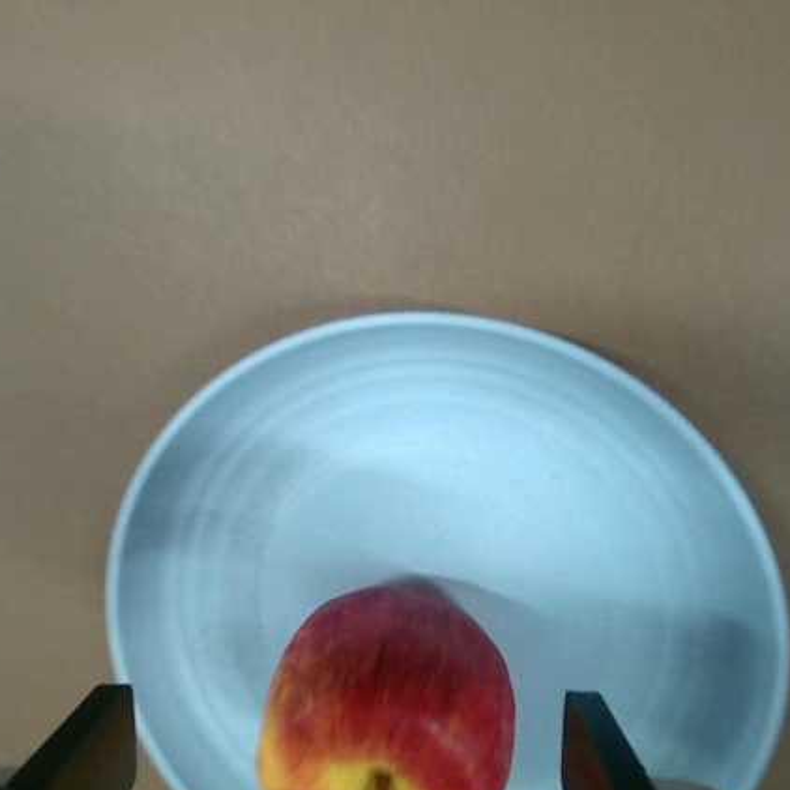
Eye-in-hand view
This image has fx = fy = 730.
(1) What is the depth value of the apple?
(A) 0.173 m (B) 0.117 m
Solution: A
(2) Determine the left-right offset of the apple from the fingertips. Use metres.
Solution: 0.008 m to the right
